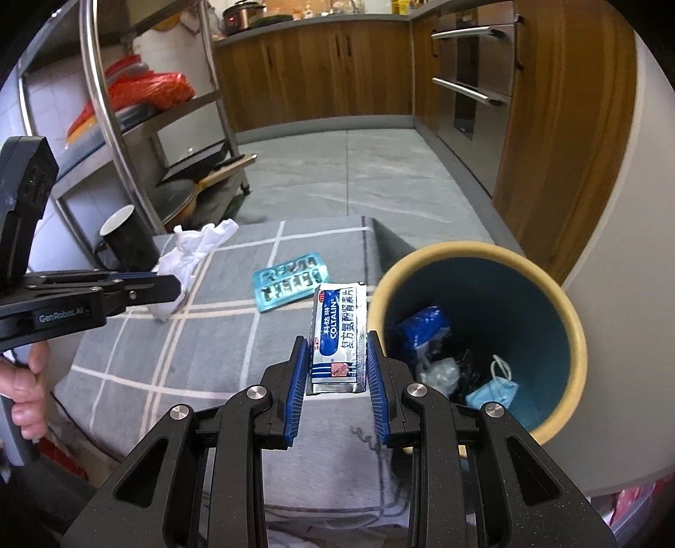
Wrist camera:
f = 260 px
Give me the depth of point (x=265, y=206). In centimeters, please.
92.0 centimeters
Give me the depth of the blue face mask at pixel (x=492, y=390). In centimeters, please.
32.0 centimeters
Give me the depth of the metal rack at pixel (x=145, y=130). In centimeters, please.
37.1 centimeters
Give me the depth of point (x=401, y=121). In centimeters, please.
141.3 centimeters
